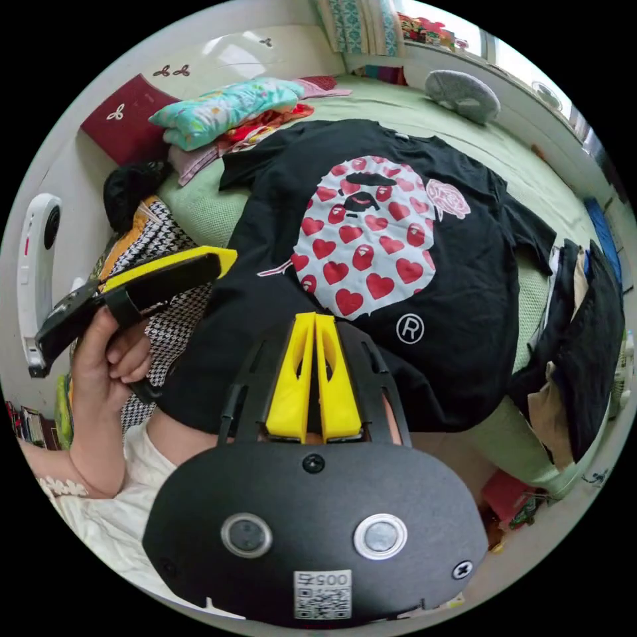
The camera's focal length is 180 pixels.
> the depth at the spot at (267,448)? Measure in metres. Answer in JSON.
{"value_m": 0.048}
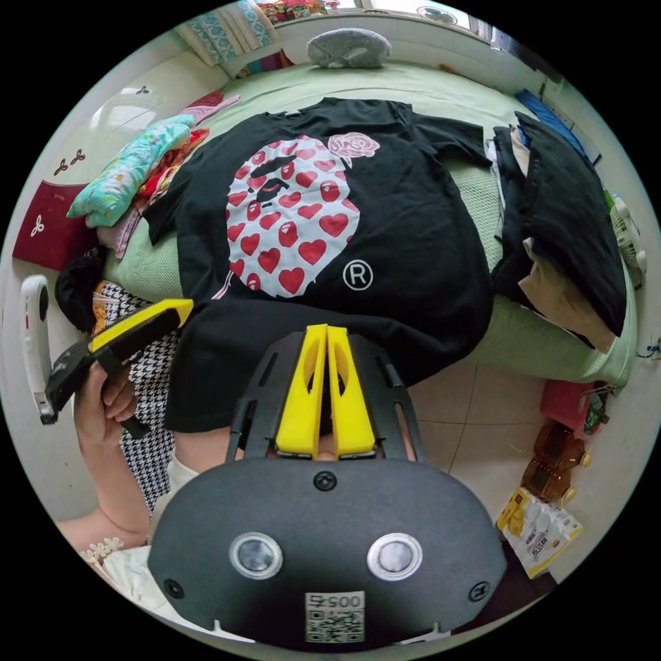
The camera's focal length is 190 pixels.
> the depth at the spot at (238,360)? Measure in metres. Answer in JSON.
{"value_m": 0.206}
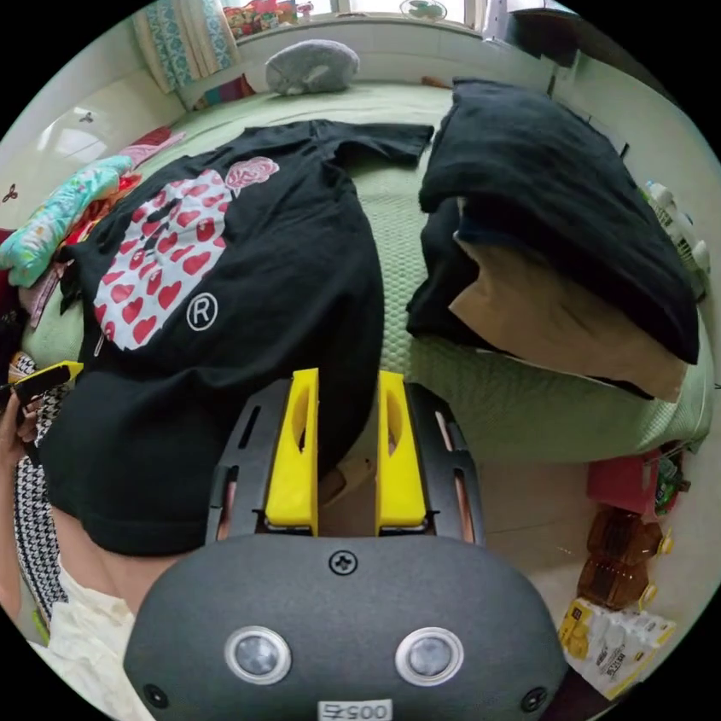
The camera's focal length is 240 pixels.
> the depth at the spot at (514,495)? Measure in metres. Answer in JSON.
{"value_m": 0.512}
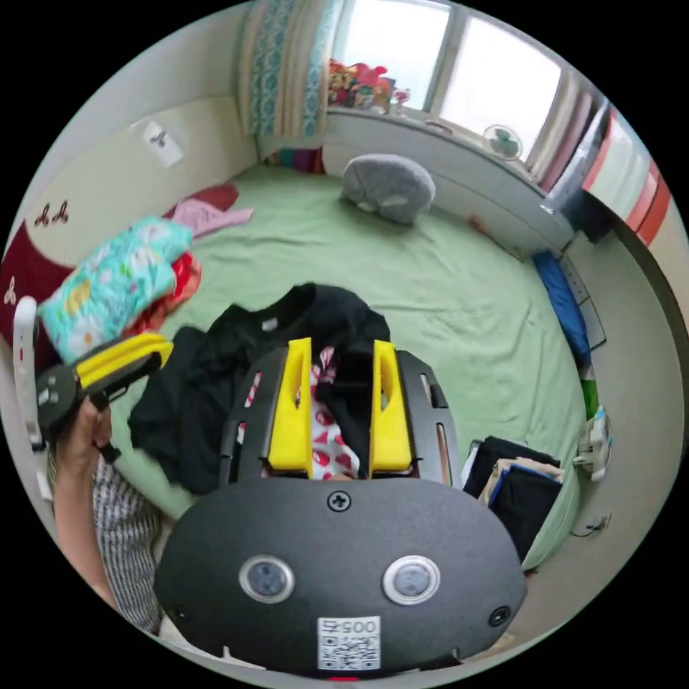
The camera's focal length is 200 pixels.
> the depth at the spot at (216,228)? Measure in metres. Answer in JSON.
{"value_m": 0.614}
